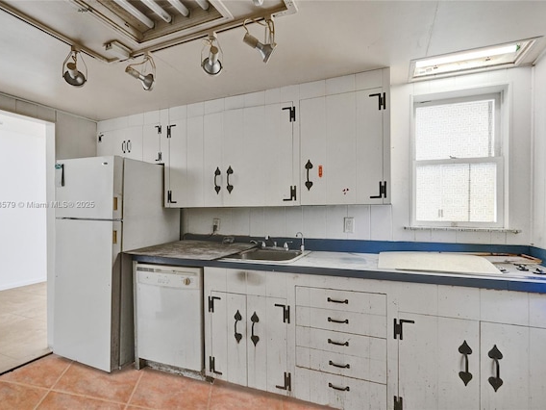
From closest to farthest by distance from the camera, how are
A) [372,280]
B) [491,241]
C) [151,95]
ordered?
1. [372,280]
2. [491,241]
3. [151,95]

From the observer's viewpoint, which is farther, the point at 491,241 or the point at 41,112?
the point at 41,112

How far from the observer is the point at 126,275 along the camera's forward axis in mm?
2306

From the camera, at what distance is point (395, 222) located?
222 centimetres

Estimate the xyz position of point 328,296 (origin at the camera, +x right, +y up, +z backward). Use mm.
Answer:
(363, -599, -1743)

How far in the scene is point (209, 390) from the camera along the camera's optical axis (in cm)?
198

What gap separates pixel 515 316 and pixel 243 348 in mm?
1665

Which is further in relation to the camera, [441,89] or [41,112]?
[41,112]

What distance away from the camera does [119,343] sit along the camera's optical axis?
2.25 metres

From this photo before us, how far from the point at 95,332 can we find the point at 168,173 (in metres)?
1.50

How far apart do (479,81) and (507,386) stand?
6.67 feet

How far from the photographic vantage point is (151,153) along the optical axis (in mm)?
2812

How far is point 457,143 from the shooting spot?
2143 millimetres

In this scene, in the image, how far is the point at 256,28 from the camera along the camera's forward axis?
152 centimetres

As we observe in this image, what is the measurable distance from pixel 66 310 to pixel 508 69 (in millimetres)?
4054

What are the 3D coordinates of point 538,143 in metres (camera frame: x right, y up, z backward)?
(1.83, 0.42, -1.81)

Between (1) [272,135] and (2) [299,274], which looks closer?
(2) [299,274]

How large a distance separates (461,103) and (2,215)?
6397mm

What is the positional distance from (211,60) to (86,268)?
200cm

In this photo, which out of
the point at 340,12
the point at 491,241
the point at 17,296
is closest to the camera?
the point at 340,12

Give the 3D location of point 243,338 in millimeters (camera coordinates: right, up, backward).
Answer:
(-211, -966, -1952)

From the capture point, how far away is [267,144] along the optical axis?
90.9 inches

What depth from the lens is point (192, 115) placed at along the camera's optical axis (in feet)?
8.61
